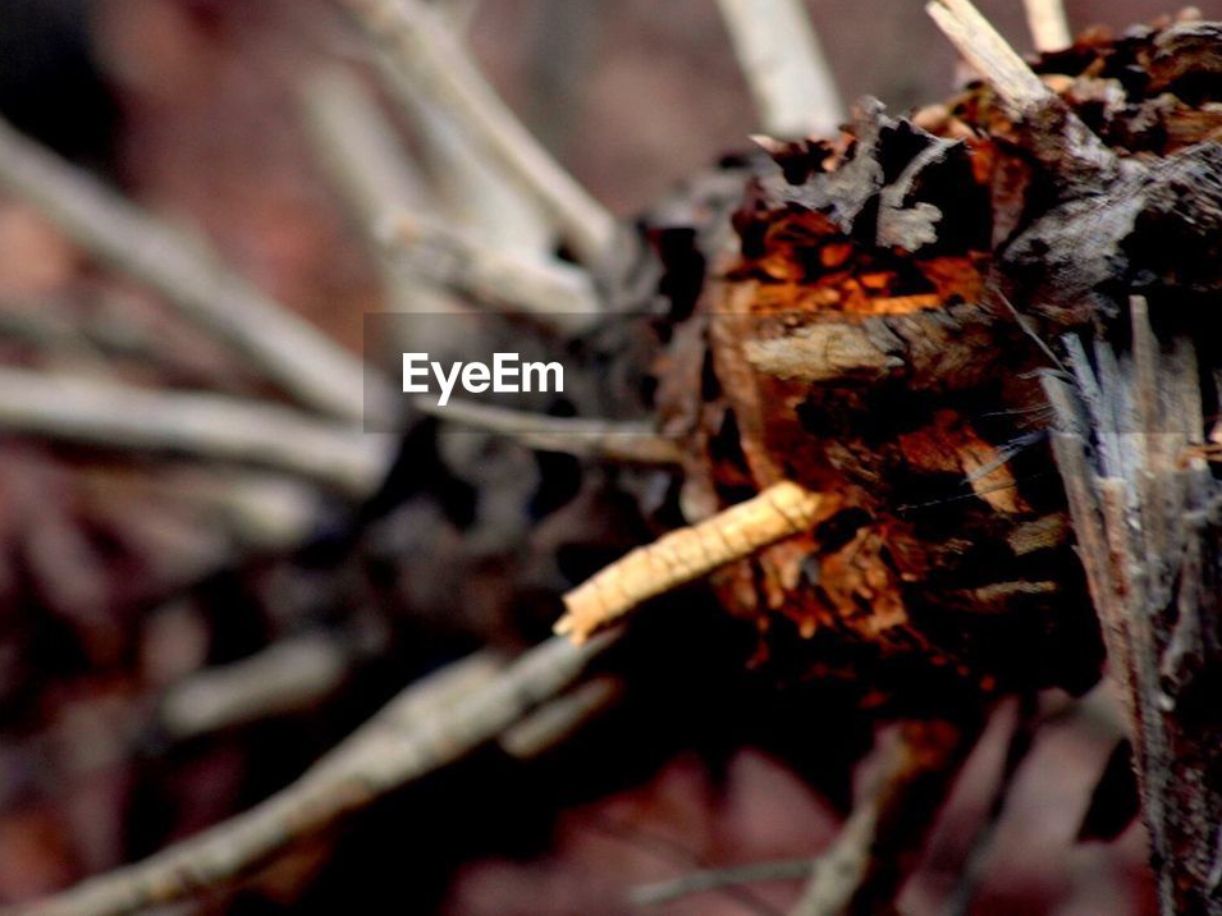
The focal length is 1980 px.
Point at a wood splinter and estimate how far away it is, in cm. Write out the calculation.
Pixel: (690, 554)
Edge pixels: (552, 627), (834, 499)
Size in pixels = √((834 - 552)² + (627 - 499)²) = 310 px
Actual size ≈ 5.5 cm
Distance from the camera = focal length × actual size / size in pixels = 1980 × 5.5 / 310 = 35.1 cm
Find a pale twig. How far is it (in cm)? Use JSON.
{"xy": [472, 101], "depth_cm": 48.8}
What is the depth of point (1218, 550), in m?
0.301
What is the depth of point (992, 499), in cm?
32.7
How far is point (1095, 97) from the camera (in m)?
0.329
